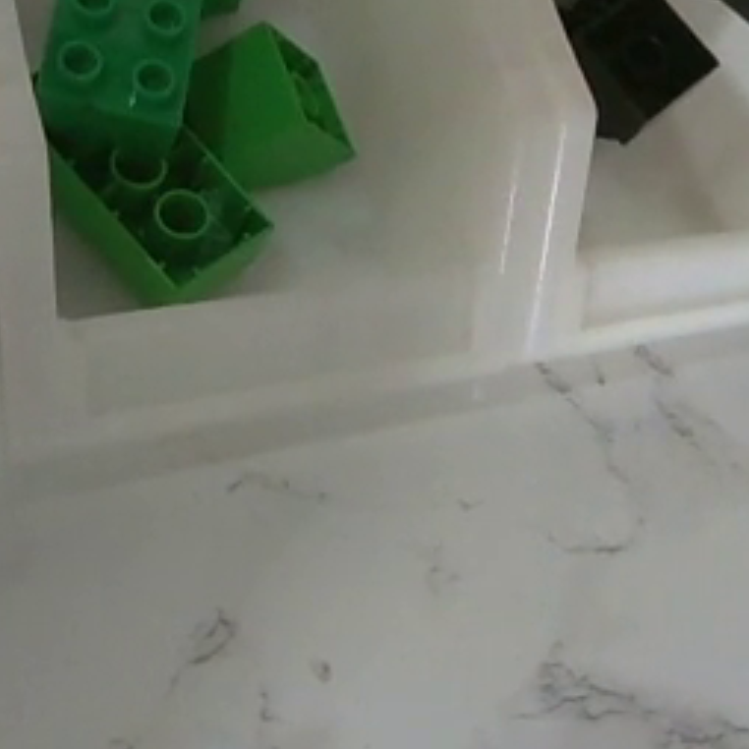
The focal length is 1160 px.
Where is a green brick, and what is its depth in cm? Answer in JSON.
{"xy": [263, 113], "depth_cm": 28.9}
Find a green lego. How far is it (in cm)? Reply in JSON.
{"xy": [119, 45], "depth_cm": 25.8}
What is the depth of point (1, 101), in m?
0.205
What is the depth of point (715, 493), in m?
0.331
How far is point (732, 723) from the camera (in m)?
0.303
